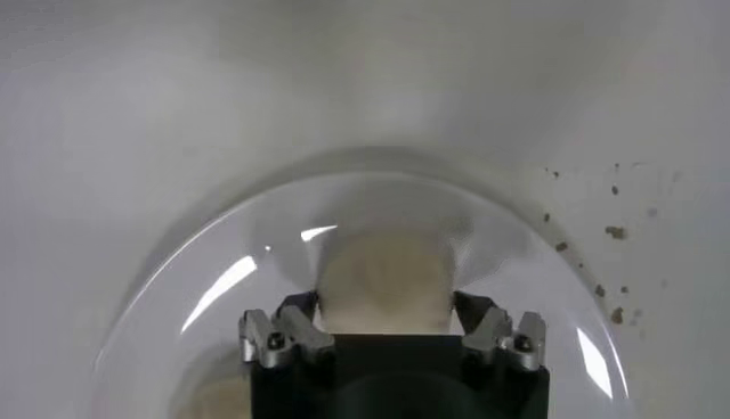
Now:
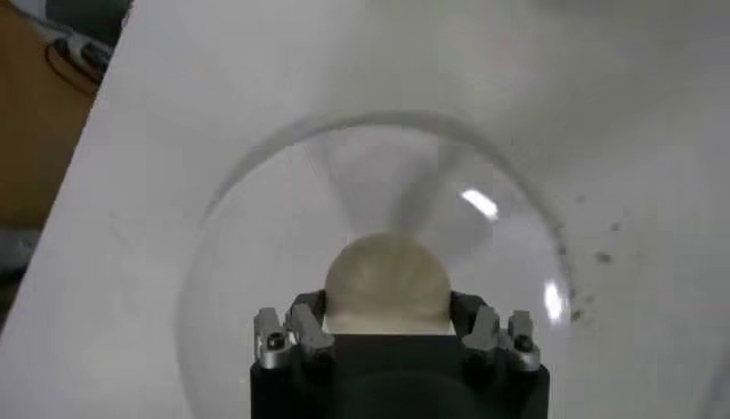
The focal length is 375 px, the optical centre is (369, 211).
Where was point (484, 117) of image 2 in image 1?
[401, 125]
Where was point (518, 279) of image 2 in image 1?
[524, 303]
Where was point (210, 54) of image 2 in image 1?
[43, 176]
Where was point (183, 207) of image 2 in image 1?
[68, 378]
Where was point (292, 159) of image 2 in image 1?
[179, 267]
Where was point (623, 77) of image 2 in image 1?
[542, 19]
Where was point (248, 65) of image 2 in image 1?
[94, 173]
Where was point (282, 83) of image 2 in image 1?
[143, 178]
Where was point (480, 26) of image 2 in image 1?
[354, 25]
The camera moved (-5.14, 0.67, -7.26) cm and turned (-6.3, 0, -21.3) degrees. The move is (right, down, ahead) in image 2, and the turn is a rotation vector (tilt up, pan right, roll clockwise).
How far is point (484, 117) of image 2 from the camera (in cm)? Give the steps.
In image 1: (401, 125)
Lens distortion: small
Without the rotation = (401, 125) rotated by (6.3, 0, 21.3) degrees = (440, 100)
Shift in x = 440 − 484 = -44 px
Pixels from centre = 440 − 369 = 71 px
Depth = (focal length × move right − pixels from centre × move ahead) / shift = (375 × (-5.14) − 71 × (-7.26)) / (-44) = (-1927.5 − (-515.46)) / (-44) = -1412.04 / (-44) = 32.1 cm
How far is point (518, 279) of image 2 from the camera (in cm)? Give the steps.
In image 1: (524, 303)
Lens distortion: small
Without the rotation = (524, 303) rotated by (6.3, 0, 21.3) degrees = (484, 309)
Shift in x = 484 − 518 = -34 px
Pixels from centre = 484 − 369 = 115 px
Depth = (focal length × move right − pixels from centre × move ahead) / shift = (375 × (-5.14) − 115 × (-7.26)) / (-34) = (-1927.5 − (-834.9)) / (-34) = -1092.6 / (-34) = 32.1 cm
